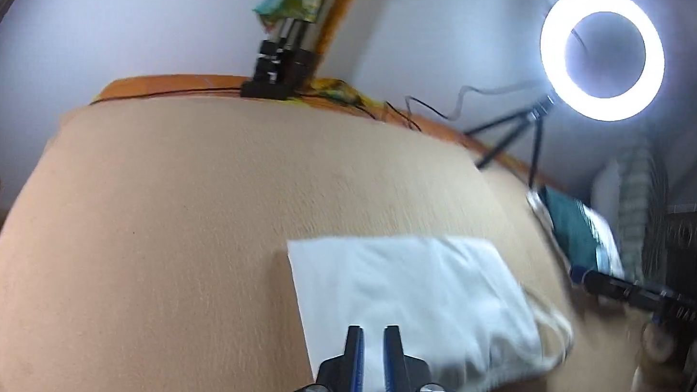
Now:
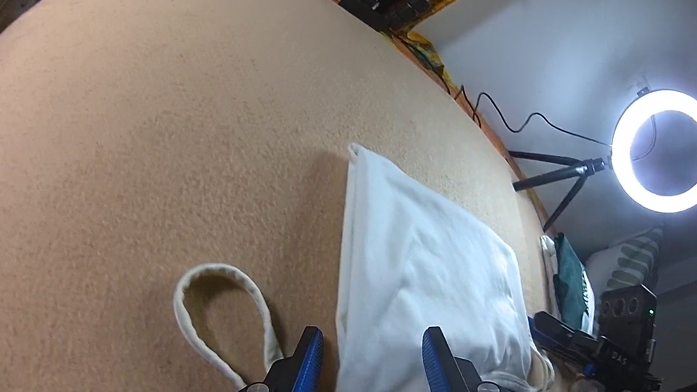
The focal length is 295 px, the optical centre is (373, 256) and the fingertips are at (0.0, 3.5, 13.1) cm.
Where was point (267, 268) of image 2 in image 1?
[255, 366]
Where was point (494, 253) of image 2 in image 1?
[459, 258]
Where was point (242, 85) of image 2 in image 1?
[184, 233]
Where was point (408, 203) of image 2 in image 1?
[347, 267]
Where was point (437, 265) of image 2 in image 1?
[392, 308]
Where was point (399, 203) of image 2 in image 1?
[335, 274]
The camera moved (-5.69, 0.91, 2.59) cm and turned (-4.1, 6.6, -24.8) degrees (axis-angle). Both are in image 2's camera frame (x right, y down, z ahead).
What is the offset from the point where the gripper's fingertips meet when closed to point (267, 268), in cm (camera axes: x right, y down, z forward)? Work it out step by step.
In image 1: (255, 366)
Lens distortion: too large to triangulate
Depth by eye ≈ 11.6 cm
Right of the camera ≈ -4.4 cm
Down from the camera ≈ 0.5 cm
From the fingertips = (right, down, depth) − fingertips = (-4.4, 0.5, 11.6) − (0.0, 3.5, 13.1) = (-4.4, -3.0, -1.5) cm
If I closed now, would that point be between the fingertips? no
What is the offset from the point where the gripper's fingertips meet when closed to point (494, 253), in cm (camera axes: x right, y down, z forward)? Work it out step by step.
In image 1: (459, 258)
Lens distortion: too large to triangulate
Depth by eye ≈ 23.6 cm
Right of the camera ≈ 10.3 cm
Down from the camera ≈ -0.3 cm
From the fingertips = (right, down, depth) − fingertips = (10.3, -0.3, 23.6) − (0.0, 3.5, 13.1) = (10.3, -3.8, 10.5) cm
If I closed now, would that point be between the fingertips? no
